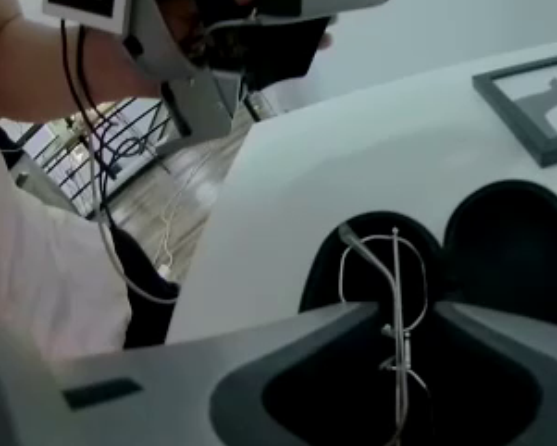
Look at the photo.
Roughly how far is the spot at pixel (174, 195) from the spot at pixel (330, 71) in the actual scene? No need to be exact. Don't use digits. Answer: one hundred sixty-four centimetres
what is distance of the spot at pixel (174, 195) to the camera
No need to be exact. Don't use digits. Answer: two hundred thirty-four centimetres
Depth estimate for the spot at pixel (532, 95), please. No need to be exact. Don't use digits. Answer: seventeen centimetres
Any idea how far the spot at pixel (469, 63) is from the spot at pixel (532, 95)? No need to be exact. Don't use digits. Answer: twelve centimetres
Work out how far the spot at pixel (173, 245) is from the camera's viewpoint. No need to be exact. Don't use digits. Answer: one hundred ninety-three centimetres
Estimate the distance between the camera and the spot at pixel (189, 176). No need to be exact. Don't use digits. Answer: two hundred forty-one centimetres
